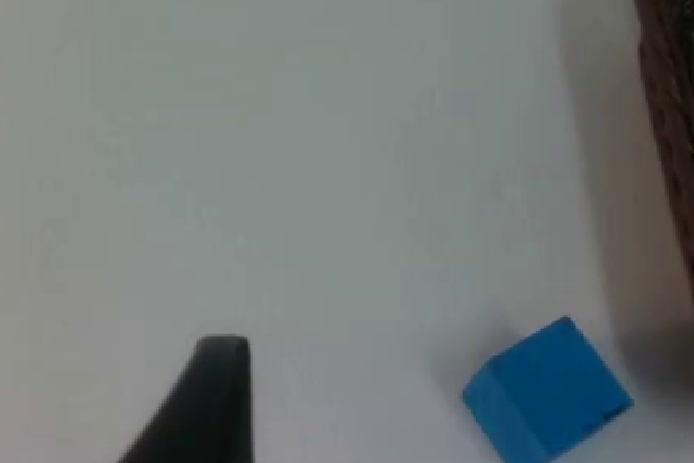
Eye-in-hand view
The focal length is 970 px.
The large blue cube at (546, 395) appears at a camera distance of 44.0 centimetres.
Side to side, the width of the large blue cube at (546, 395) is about 6.7 centimetres.
